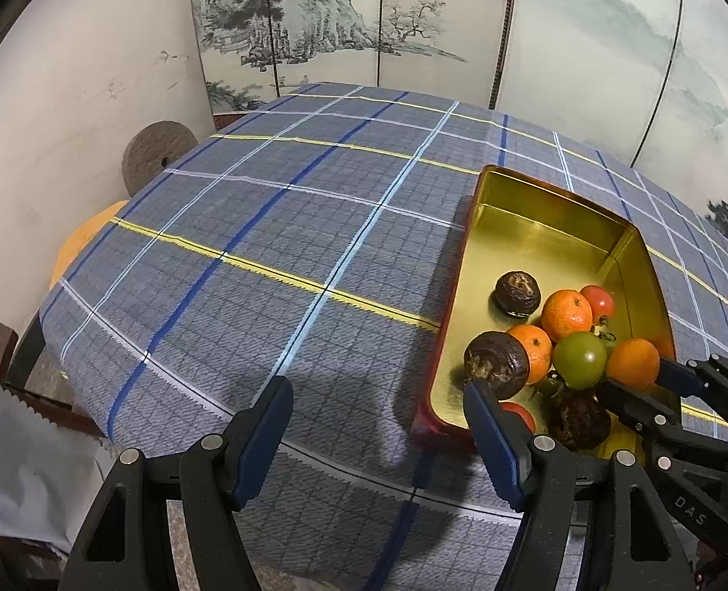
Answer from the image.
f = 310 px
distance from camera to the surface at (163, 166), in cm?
Roughly 118.5 centimetres from the viewpoint.
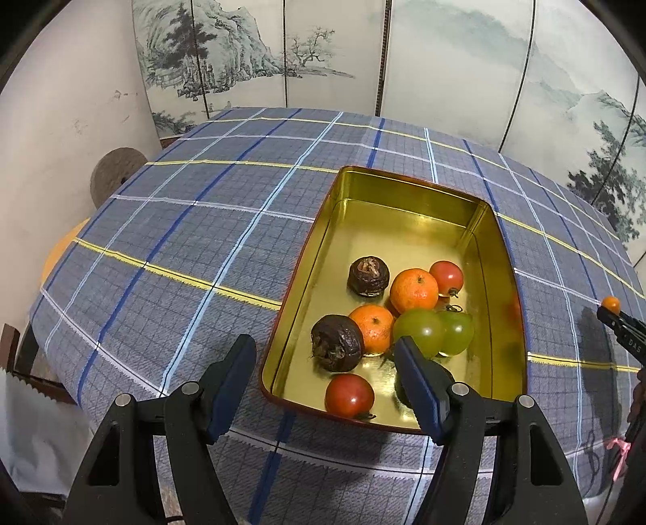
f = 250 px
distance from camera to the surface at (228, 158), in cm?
Roughly 36.2 centimetres from the viewpoint.
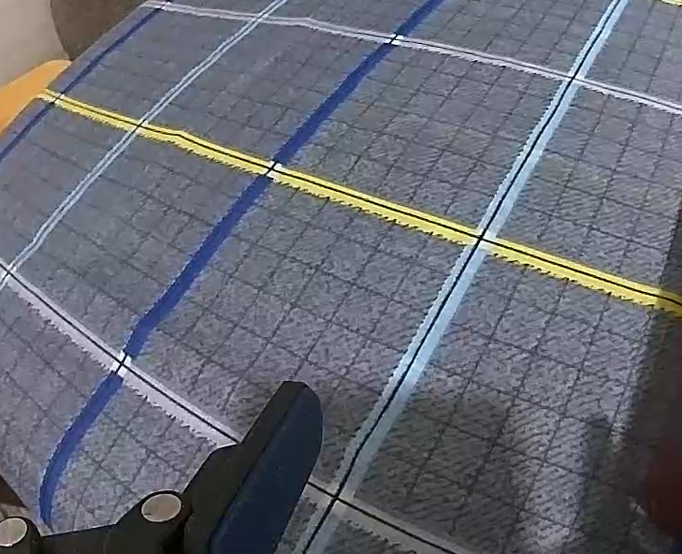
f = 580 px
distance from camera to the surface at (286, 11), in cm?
Roughly 34.2 centimetres from the viewpoint.
